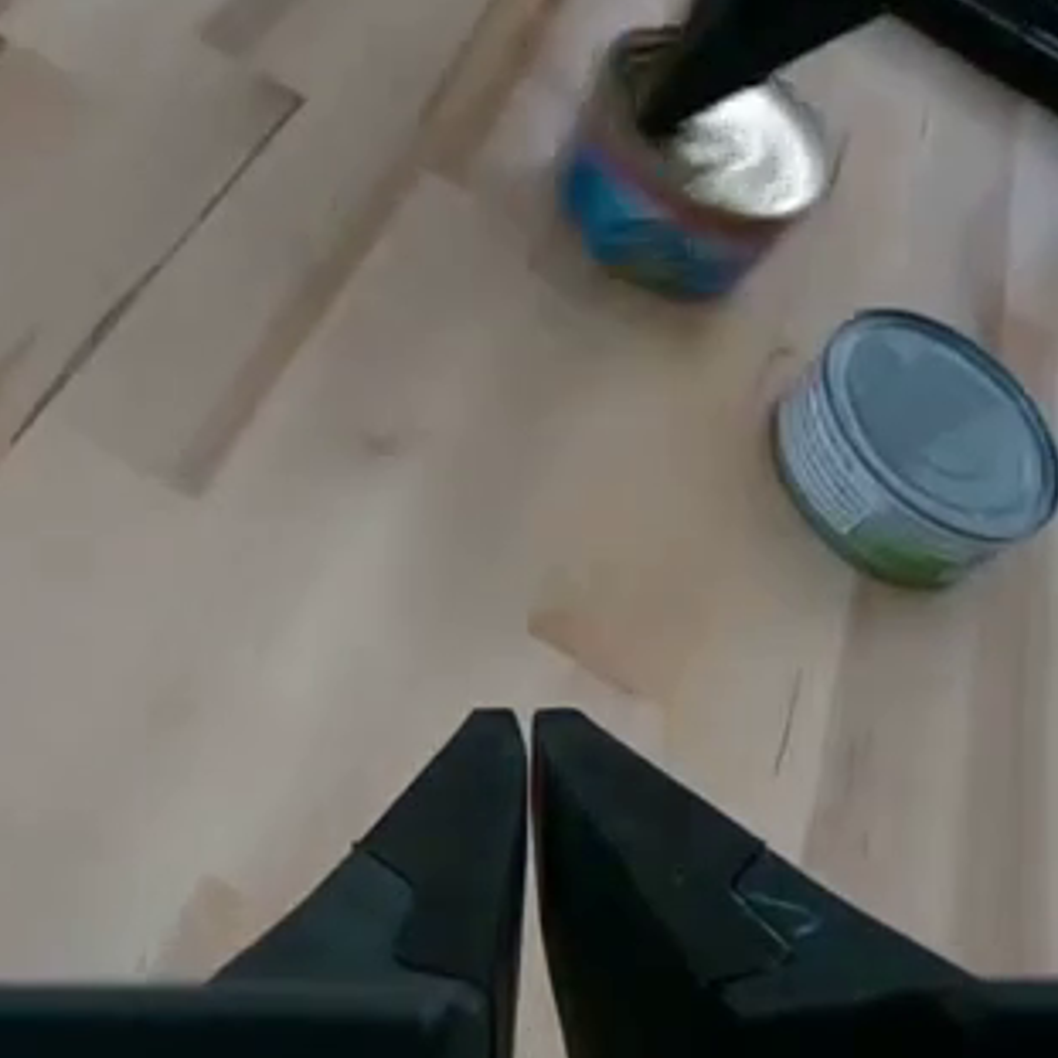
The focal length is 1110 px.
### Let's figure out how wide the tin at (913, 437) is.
3.0 inches

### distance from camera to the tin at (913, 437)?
13.0 inches

